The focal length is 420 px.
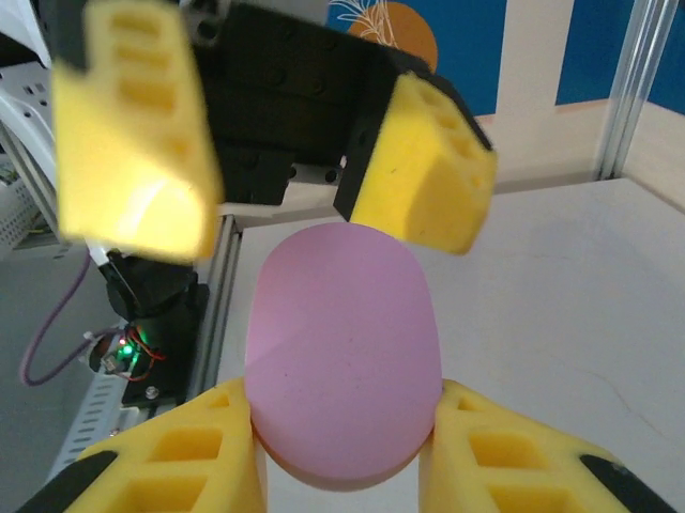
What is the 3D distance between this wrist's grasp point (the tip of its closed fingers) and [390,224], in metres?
0.06

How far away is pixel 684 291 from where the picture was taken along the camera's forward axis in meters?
0.51

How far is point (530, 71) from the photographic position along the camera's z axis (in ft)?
2.28

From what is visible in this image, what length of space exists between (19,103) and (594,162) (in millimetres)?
894

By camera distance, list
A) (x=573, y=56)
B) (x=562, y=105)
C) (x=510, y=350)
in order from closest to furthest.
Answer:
1. (x=510, y=350)
2. (x=573, y=56)
3. (x=562, y=105)

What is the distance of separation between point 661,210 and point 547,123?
234mm

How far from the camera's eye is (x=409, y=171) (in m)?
0.12

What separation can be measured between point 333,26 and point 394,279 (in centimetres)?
64.1

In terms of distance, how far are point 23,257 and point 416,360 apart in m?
0.88

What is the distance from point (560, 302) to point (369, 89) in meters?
0.47

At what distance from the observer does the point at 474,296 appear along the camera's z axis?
0.55 m

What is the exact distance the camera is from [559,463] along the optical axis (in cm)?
6.0

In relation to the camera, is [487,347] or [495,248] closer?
[487,347]

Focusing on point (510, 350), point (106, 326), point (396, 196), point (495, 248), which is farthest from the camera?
point (495, 248)

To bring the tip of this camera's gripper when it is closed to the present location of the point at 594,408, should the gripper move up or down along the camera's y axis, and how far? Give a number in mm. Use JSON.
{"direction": "down", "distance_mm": 114}

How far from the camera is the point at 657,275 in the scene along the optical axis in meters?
0.54

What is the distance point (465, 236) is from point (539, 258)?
0.54 m

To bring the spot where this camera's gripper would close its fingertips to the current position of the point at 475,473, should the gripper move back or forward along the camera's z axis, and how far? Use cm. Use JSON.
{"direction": "back", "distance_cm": 3.5}

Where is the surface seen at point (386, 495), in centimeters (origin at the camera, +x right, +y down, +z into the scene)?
(4.1, 20.5, 35.5)

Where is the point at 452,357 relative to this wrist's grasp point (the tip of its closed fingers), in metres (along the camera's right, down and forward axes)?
(0.125, 0.081, 0.374)

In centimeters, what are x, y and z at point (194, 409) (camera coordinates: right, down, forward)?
(-2.7, 2.9, 7.7)

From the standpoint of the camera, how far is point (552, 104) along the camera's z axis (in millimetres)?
730

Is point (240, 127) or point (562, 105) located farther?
point (562, 105)

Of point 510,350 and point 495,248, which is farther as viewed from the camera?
point 495,248

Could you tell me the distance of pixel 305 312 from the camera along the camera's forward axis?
8.5 cm

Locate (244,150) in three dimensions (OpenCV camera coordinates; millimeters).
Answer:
(-32, -36, 143)

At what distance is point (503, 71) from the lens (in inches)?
27.16
